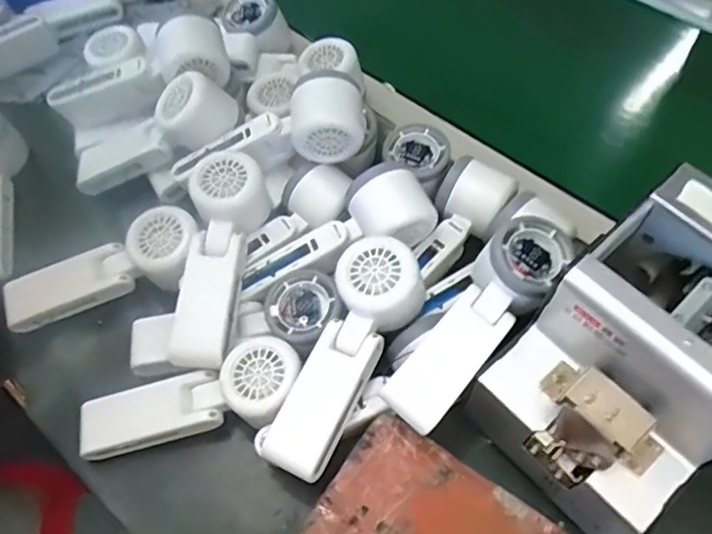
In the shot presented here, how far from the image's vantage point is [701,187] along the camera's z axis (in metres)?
0.351

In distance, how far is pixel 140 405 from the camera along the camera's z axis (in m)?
0.416

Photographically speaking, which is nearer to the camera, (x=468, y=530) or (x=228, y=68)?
(x=468, y=530)

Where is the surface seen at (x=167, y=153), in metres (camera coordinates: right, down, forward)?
(-0.168, -0.101, 0.514)

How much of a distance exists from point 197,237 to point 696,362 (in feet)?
1.107

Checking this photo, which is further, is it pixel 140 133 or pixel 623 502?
pixel 140 133

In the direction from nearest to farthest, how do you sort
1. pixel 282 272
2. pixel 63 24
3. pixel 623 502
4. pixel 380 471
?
pixel 623 502, pixel 380 471, pixel 282 272, pixel 63 24

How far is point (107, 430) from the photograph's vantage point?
0.410 m

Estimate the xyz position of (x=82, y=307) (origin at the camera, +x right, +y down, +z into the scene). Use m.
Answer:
(-0.220, 0.032, 0.466)

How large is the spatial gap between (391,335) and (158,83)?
0.308 meters

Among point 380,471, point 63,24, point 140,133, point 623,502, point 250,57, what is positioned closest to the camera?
point 623,502

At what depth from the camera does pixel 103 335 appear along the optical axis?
1.519ft

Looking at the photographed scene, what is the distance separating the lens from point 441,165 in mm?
492

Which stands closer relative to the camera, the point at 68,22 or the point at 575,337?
the point at 575,337

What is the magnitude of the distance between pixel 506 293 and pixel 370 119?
21.2cm

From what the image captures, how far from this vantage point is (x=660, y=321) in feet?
1.007

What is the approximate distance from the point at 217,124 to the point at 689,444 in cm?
41.4

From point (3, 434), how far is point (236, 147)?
1.339 ft

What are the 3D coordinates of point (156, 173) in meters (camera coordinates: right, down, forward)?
(-0.181, -0.085, 0.527)

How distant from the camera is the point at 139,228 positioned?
0.455 meters

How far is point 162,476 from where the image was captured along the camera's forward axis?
1.388 ft

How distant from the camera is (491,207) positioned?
0.479 m

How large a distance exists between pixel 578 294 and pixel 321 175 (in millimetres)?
240
